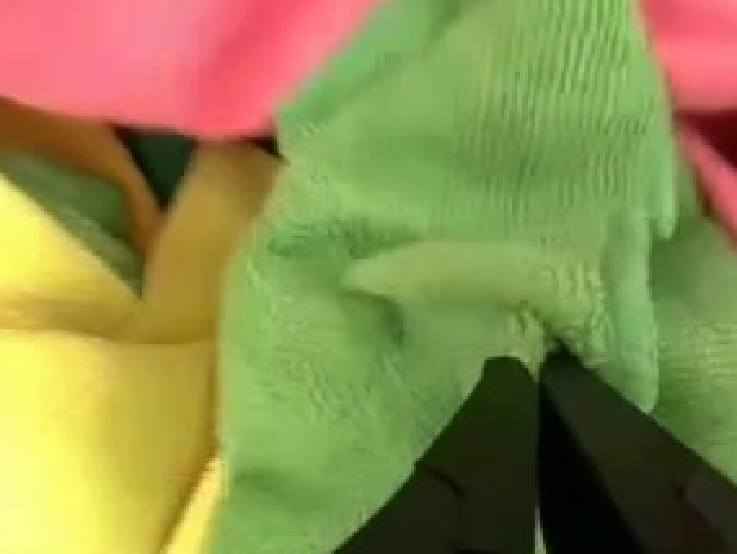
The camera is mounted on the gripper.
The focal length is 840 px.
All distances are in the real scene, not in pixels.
- Point (515, 379) and point (389, 423): distance?
- 3.6cm
- Looking at this photo, what's the depth of the green towel seen at (505, 247)?
- 12.3cm
- From where the camera sits, does point (515, 379) lie nearer than point (526, 244)? Answer yes or no.
- yes
